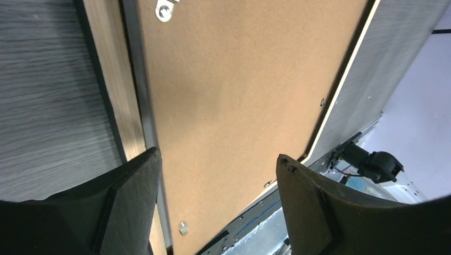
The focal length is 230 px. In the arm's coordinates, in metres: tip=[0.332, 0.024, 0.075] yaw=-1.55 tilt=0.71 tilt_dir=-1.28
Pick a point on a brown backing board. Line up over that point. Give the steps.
Brown backing board: pixel (244, 56)
Spot straight below the gripper: (180, 120)
Error right in the picture ≈ 0.066 m
Error up in the picture ≈ 0.035 m
Picture right, in the arm's axes = (cos(yaw), sin(yaw)) = (cos(-1.55), sin(-1.55)) = (0.021, -1.000)
Picture up, in the arm's axes = (-sin(yaw), cos(yaw)) = (1.000, 0.021)
Move = error right * picture right + error up * picture up = 0.066 * (0.021, -1.000) + 0.035 * (1.000, 0.021) = (0.036, -0.065) m
Target = tip + move = (0.332, 0.024) + (0.036, -0.065) = (0.368, -0.041) m
Distance to move = sqrt(0.036^2 + (-0.065)^2) = 0.074 m
Lined up to begin with (within 0.02 m)? 0.074 >= 0.02, so no
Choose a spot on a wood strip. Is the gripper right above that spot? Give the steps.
Wood strip: pixel (116, 59)
Spot straight below the gripper: (180, 120)
Error right in the picture ≈ -0.034 m
Error up in the picture ≈ 0.060 m
Picture right, in the arm's axes = (cos(yaw), sin(yaw)) = (cos(-1.55), sin(-1.55)) = (0.021, -1.000)
Picture up, in the arm's axes = (-sin(yaw), cos(yaw)) = (1.000, 0.021)
Move = error right * picture right + error up * picture up = -0.034 * (0.021, -1.000) + 0.060 * (1.000, 0.021) = (0.059, 0.035) m
Target = tip + move = (0.332, 0.024) + (0.059, 0.035) = (0.391, 0.059) m
Distance to move = sqrt(0.059^2 + 0.035^2) = 0.069 m
Lined up (within 0.02 m)? 0.069 >= 0.02, so no
